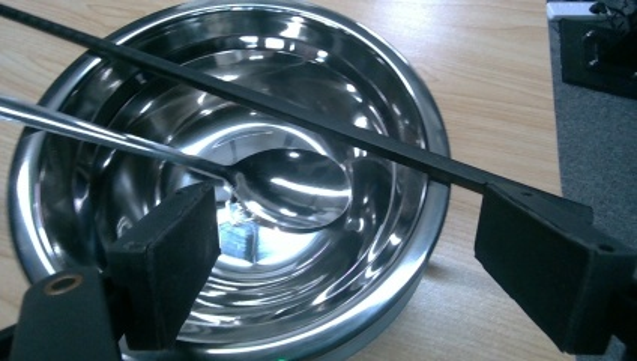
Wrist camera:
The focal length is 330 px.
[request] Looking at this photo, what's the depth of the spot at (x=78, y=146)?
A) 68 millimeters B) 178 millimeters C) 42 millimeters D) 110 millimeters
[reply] D) 110 millimeters
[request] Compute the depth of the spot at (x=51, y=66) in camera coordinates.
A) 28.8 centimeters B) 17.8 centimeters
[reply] B) 17.8 centimeters
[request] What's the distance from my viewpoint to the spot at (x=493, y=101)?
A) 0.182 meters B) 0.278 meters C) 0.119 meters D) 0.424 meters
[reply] A) 0.182 meters
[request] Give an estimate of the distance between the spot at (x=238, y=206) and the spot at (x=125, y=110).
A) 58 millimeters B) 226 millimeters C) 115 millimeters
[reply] A) 58 millimeters
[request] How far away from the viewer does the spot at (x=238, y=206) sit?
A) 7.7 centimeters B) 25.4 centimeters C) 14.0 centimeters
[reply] C) 14.0 centimeters
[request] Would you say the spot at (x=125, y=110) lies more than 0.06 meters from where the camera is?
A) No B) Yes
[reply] B) Yes
